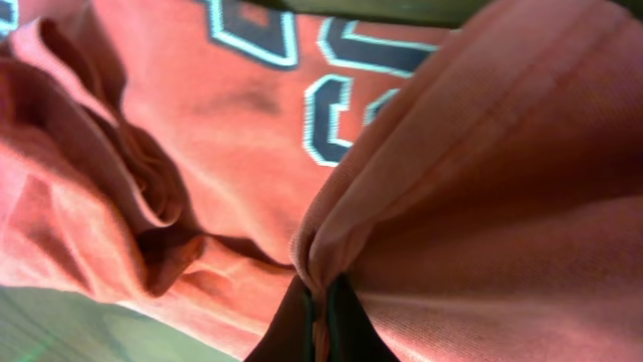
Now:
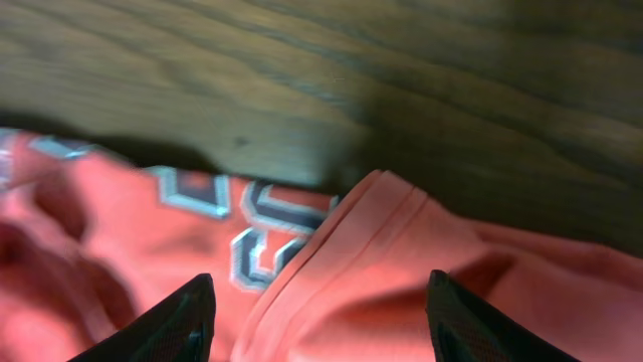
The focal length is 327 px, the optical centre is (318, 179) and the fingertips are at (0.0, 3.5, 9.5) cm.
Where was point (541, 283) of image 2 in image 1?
out of view
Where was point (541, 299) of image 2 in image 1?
out of view
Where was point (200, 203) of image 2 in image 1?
[261, 45]
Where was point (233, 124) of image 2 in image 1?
out of view
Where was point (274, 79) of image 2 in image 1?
out of view
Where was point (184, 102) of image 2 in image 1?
out of view
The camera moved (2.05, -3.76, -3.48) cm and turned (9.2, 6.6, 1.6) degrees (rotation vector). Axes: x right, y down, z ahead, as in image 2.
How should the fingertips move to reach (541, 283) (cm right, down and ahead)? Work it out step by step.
Same point in image 1: out of view, so can't triangulate
Depth: about 12.5 cm
Right of the camera = (x - centre x) * depth / focal length = (541 - 318) * 12.5 / 327 = 8.5 cm
Down from the camera = (y - centre y) * depth / focal length = (283 - 179) * 12.5 / 327 = 4.0 cm
Offset = (right, down, depth) - fingertips = (8.5, 4.0, 12.5) - (0.0, 3.5, 9.5) = (8.5, 0.5, 3.0) cm
Is that point where the fingertips would close? no
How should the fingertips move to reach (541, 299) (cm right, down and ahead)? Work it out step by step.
Same point in image 1: out of view, so can't triangulate
Depth: about 12.4 cm
Right of the camera = (x - centre x) * depth / focal length = (541 - 318) * 12.4 / 327 = 8.5 cm
Down from the camera = (y - centre y) * depth / focal length = (299 - 179) * 12.4 / 327 = 4.6 cm
Offset = (right, down, depth) - fingertips = (8.5, 4.6, 12.4) - (0.0, 3.5, 9.5) = (8.5, 1.1, 2.9) cm
Is that point where the fingertips would close? no
